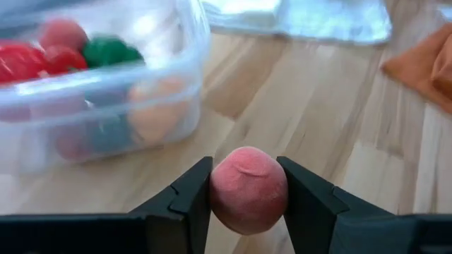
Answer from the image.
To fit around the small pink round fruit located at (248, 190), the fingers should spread 3 centimetres.
